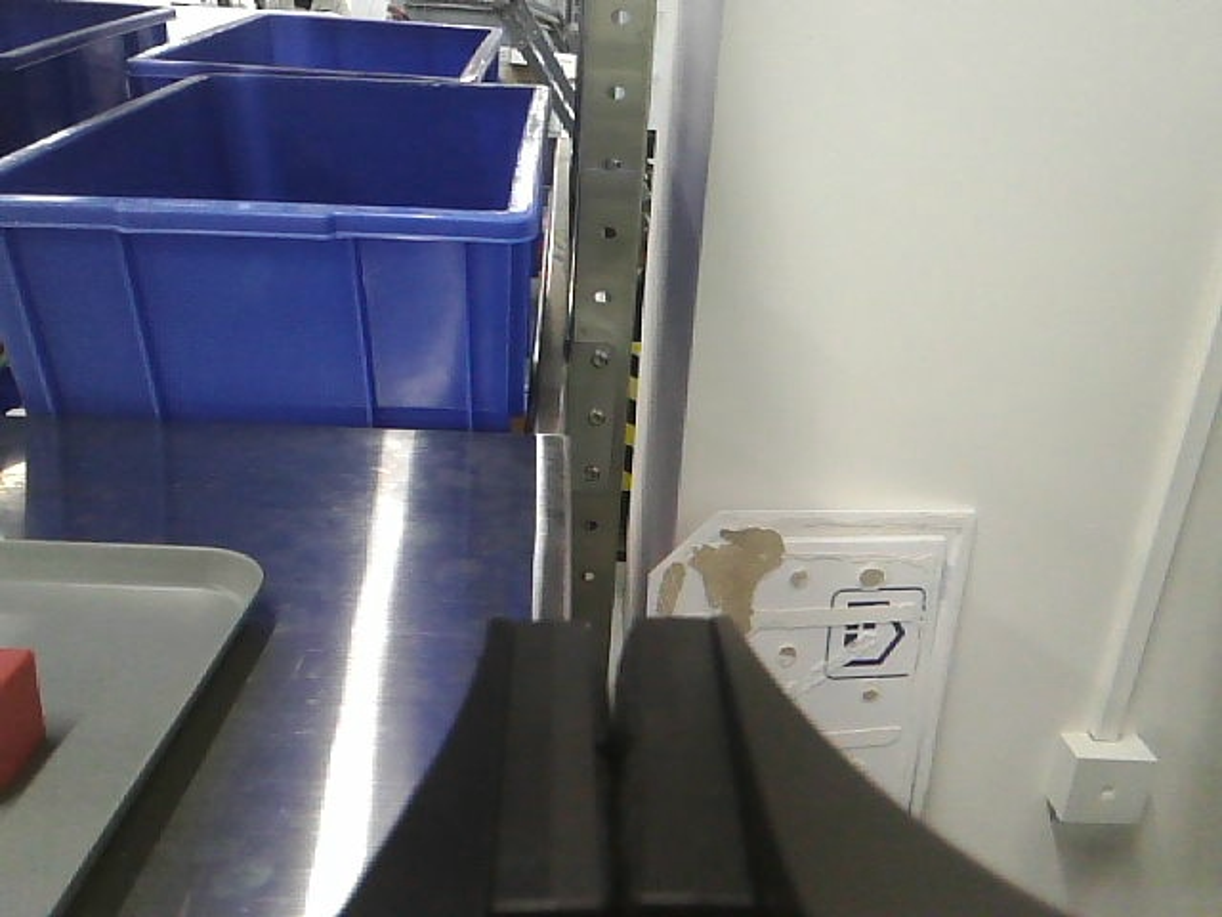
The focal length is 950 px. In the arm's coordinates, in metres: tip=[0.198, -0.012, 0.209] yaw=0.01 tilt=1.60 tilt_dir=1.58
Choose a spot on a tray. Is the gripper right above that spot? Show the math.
Tray: at (134, 612)
Going straight down, the gripper lands: below the picture
Error right in the picture ≈ -0.189 m
Error up in the picture ≈ 0.241 m
Picture right, in the arm's axes = (cos(yaw), sin(yaw)) = (cos(0.01), sin(0.01)) = (1.000, 0.010)
Picture up, in the arm's axes = (-sin(yaw), cos(yaw)) = (-0.010, 1.000)
Move = error right × picture right + error up × picture up = -0.189 × (1.000, 0.010) + 0.241 × (-0.010, 1.000) = (-0.191, 0.239) m
New position = tip + move = (0.198, -0.012) + (-0.191, 0.239) = (0.007, 0.227) m
Length of the move = √((-0.191)² + 0.239²) = 0.306 m
Lined up (within 0.02 m)? 0.306 ≥ 0.02, so no
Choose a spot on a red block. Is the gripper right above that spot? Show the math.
Red block: at (16, 711)
Going straight down, the gripper lands: below the picture
Error right in the picture ≈ -0.182 m
Error up in the picture ≈ 0.151 m
Picture right, in the arm's axes = (cos(yaw), sin(yaw)) = (cos(0.01), sin(0.01)) = (1.000, 0.010)
Picture up, in the arm's axes = (-sin(yaw), cos(yaw)) = (-0.010, 1.000)
Move = error right × picture right + error up × picture up = -0.182 × (1.000, 0.010) + 0.151 × (-0.010, 1.000) = (-0.184, 0.149) m
New position = tip + move = (0.198, -0.012) + (-0.184, 0.149) = (0.014, 0.137) m
Length of the move = √((-0.184)² + 0.149²) = 0.237 m
Lined up (within 0.02 m)? 0.237 ≥ 0.02, so no
